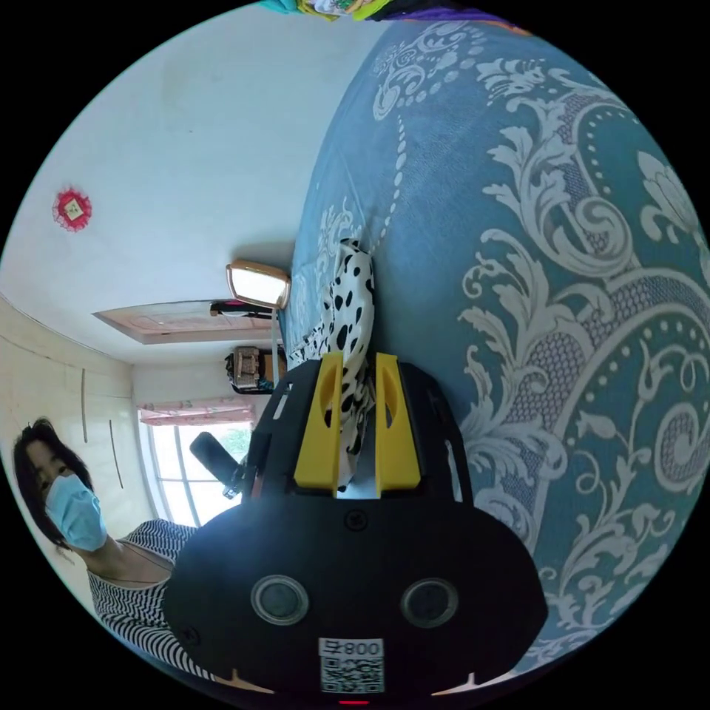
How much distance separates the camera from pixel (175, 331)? 204.7 cm.
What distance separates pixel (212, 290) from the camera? 125.2 cm.
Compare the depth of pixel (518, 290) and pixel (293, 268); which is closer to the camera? Pixel (518, 290).
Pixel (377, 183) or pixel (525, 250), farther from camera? Pixel (377, 183).
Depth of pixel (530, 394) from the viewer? 8.8 cm.
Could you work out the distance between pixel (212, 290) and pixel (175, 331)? 152.6 cm.
